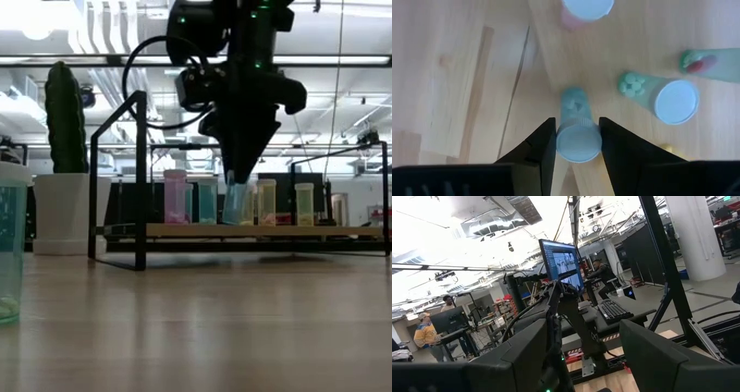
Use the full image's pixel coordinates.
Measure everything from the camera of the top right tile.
By my estimate, the pale blue-green medicine bottle at column 578, row 136 is 10 centimetres from the camera.
The breadth of the pale blue-green medicine bottle at column 578, row 136 is about 2 centimetres.
The estimated depth of the green bottle at column 663, row 95 from the camera is 9 centimetres.
